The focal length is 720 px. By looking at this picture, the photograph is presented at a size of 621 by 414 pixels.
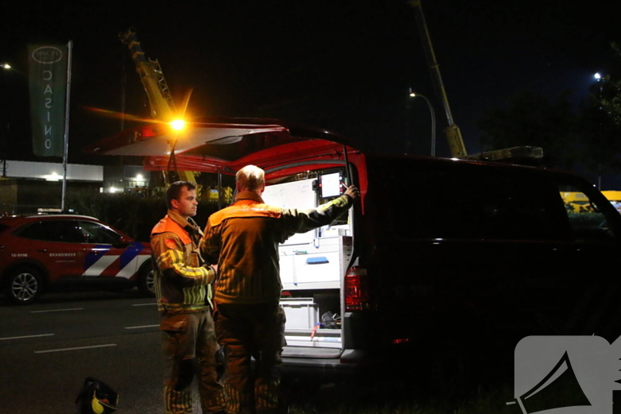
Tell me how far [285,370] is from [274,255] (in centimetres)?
114

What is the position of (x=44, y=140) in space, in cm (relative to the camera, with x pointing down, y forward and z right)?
(-218, 2333, -869)

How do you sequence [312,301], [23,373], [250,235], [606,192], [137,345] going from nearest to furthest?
1. [250,235]
2. [312,301]
3. [23,373]
4. [137,345]
5. [606,192]

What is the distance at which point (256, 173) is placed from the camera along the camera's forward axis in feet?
16.1

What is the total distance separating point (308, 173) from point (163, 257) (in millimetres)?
1769

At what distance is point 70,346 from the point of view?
29.4 feet

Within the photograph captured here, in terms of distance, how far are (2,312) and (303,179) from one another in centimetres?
829

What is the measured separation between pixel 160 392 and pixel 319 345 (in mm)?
1887

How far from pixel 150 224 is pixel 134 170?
111ft

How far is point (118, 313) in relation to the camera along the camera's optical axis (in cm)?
1233

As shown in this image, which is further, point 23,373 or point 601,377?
point 23,373

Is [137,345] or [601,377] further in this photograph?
[137,345]

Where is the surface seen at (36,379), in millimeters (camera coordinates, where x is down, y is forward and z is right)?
(1712, 7138, -2715)

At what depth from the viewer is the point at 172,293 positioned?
4.88 meters

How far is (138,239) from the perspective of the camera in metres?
23.7

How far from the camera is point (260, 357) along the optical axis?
4788 mm

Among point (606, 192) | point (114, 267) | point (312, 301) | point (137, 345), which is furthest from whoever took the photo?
point (606, 192)

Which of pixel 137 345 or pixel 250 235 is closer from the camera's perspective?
pixel 250 235

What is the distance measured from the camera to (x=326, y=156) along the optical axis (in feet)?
18.9

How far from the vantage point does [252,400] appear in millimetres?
4784

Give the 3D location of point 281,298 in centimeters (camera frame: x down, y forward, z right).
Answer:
(77, 613, -24)

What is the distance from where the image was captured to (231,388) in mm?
4755

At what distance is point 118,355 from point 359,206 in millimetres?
4442
